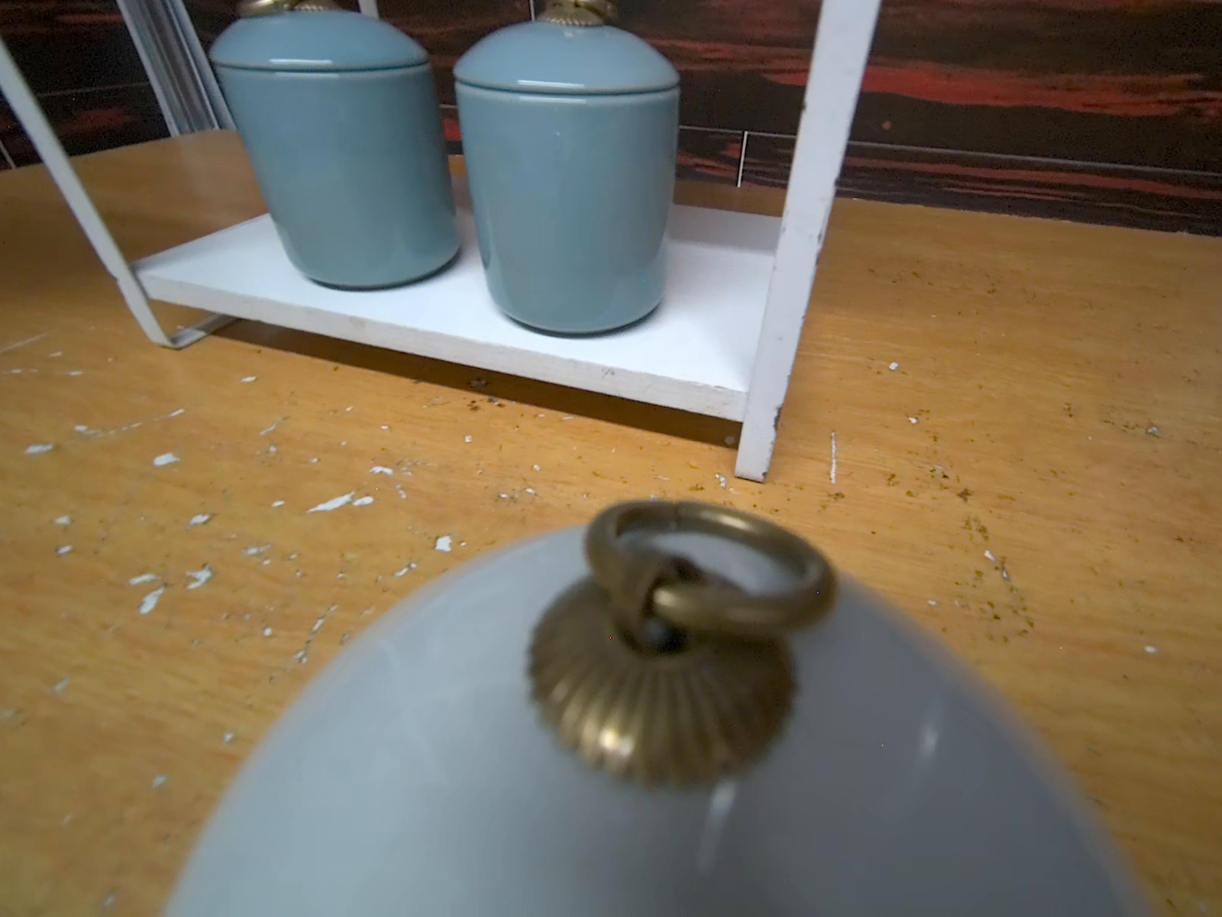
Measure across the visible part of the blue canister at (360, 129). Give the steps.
Real span ~ 7.5 cm
Opposite edges: (253, 169), (437, 102)
Apparent span = sqrt((437 - 253)**2 + (169 - 102)**2) = 196 px
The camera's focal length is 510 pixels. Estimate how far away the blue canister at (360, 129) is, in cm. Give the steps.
Distance = focal length * real span / apparent span = 510 * 7.5 / 196 = 19.5 cm
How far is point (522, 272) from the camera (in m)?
0.187
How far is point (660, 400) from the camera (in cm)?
18.9
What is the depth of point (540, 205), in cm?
17.0
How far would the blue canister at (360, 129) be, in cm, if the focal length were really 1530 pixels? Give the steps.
Distance = focal length * real span / apparent span = 1530 * 7.5 / 196 = 58.5 cm
